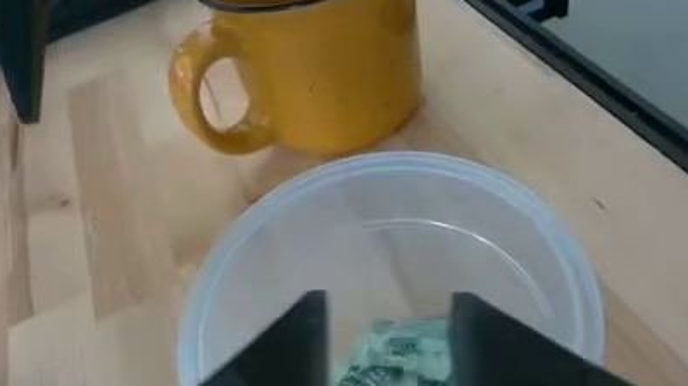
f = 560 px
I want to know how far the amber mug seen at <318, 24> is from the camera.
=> It's roughly 9.6 in from the lens.
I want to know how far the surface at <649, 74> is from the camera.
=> It's roughly 57.9 in from the lens.
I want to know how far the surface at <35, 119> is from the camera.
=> It's roughly 6.3 in from the lens.
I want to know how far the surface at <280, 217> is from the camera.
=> It's roughly 6.7 in from the lens.
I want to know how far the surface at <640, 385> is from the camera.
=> It's roughly 7.7 in from the lens.
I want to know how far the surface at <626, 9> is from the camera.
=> It's roughly 65.9 in from the lens.
